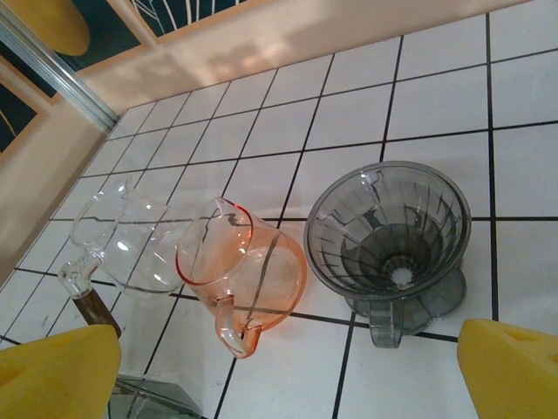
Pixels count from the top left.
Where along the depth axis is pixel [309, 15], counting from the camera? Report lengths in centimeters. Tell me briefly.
Along the camera's viewing axis, pixel [309, 15] is 48.7 cm out.

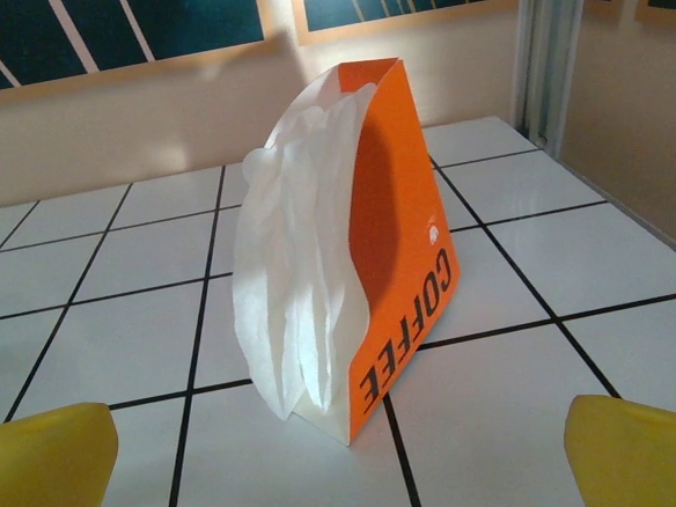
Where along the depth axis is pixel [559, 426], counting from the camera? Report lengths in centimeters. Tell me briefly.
Along the camera's viewing axis, pixel [559, 426] is 19.8 cm out.

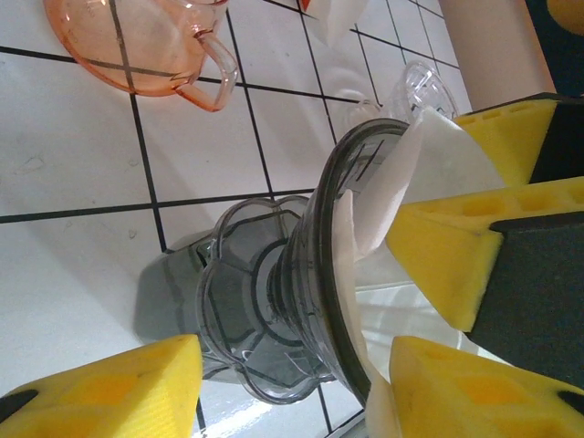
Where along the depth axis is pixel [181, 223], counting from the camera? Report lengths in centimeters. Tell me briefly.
Along the camera's viewing axis, pixel [181, 223] is 24.9 cm out.

